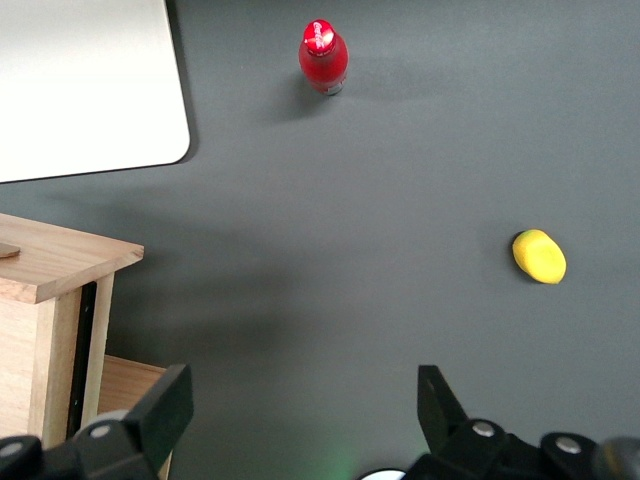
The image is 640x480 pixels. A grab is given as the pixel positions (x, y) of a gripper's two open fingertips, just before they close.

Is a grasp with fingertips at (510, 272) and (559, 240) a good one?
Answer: Yes

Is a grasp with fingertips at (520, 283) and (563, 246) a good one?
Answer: Yes

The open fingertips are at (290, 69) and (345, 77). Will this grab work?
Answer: No

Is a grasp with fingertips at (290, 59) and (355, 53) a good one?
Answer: Yes

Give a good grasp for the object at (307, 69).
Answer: [[299, 76], [349, 20]]

